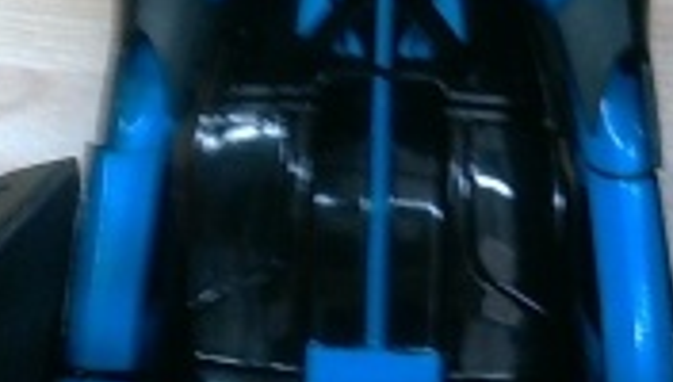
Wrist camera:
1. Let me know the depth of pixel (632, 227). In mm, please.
About 77 millimetres.
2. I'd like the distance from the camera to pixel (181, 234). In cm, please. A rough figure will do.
It's about 8 centimetres away.
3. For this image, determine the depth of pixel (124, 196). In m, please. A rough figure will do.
Close to 0.08 metres.
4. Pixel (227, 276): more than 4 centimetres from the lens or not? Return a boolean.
true
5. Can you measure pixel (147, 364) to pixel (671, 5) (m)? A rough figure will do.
Straight line: 0.09 metres.
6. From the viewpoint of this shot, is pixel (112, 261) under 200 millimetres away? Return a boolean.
true
